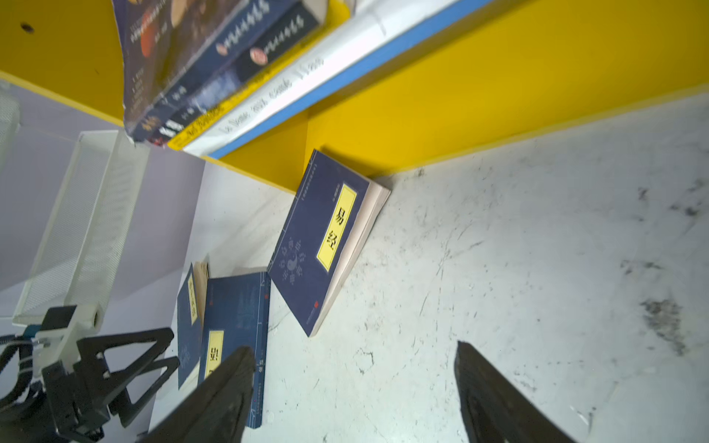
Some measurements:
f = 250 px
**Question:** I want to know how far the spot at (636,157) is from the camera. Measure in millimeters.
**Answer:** 165 mm

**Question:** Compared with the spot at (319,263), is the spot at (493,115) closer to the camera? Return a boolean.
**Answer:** true

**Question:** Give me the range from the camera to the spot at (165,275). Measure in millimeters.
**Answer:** 615 mm

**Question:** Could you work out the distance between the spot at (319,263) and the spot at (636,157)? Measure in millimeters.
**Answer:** 280 mm

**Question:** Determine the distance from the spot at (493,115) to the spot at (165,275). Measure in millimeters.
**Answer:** 738 mm

